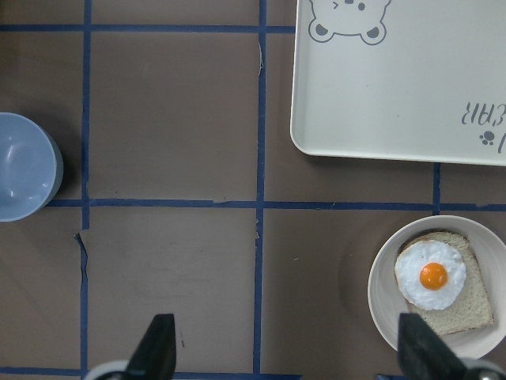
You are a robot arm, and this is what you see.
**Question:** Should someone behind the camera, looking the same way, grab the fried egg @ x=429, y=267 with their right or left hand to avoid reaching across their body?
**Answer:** right

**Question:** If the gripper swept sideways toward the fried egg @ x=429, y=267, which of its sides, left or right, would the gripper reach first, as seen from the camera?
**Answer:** left

